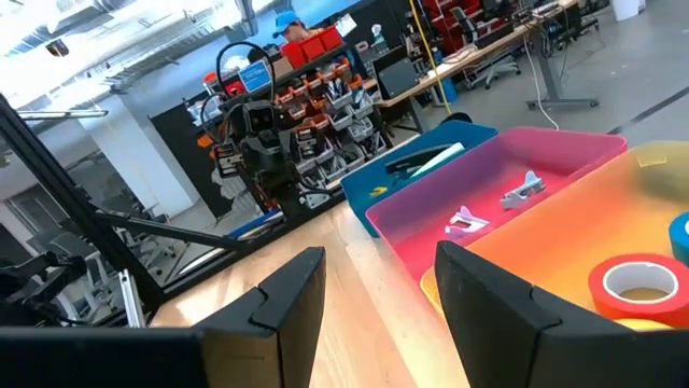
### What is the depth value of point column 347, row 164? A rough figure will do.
Maybe 241 cm.

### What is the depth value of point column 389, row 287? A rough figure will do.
Maybe 43 cm.

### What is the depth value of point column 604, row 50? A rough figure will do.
Maybe 351 cm.

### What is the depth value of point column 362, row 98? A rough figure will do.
Maybe 233 cm.

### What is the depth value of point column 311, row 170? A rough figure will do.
Maybe 239 cm.

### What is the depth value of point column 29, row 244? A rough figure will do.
Maybe 368 cm.

